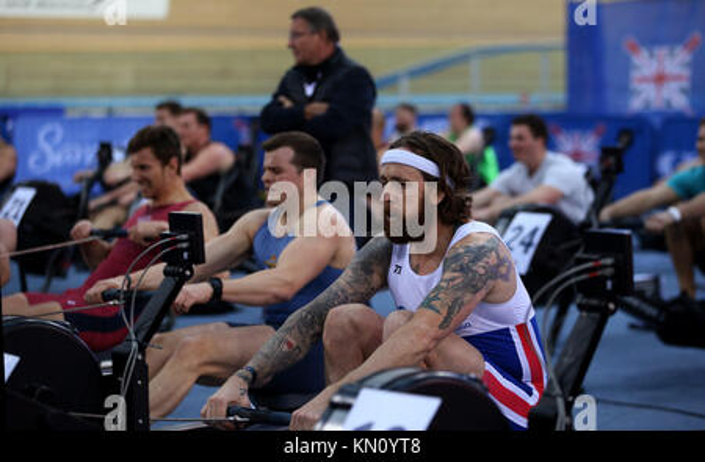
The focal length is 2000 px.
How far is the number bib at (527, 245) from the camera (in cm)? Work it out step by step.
Edges: (547, 212), (519, 274)
Real span ≈ 33.6 cm
Apparent span = √((547 - 519)² + (274 - 212)²) = 68 px
Distance from the camera = focal length × real span / apparent span = 2000 × 33.6 / 68 = 988.2 cm
